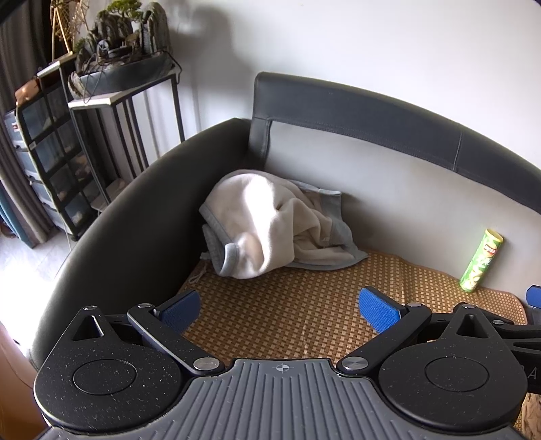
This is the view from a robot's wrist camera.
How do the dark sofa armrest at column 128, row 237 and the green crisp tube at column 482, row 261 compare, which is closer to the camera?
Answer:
the dark sofa armrest
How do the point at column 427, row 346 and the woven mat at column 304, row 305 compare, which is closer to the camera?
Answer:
the point at column 427, row 346
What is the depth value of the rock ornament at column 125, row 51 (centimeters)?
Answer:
about 47.8 centimeters
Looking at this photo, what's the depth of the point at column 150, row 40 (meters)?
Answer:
about 0.474 meters
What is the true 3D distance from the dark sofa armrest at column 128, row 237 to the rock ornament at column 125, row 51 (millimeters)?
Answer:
about 556 millimeters
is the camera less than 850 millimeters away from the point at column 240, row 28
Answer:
yes
